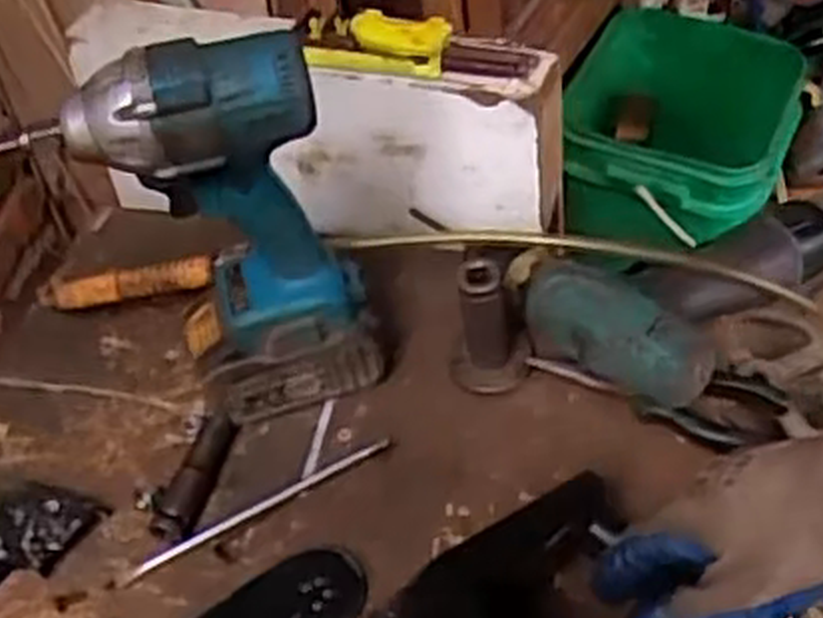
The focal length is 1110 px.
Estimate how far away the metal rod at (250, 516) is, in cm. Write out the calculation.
Edge pixels: (114, 584), (391, 439)
Real size ≈ 18.3 cm
Size in pixels = √((391 - 114)² + (584 - 439)²) = 313 px
Distance from the camera = focal length · real size / size in pixels = 1110 · 18.3 / 313 = 64.9 cm
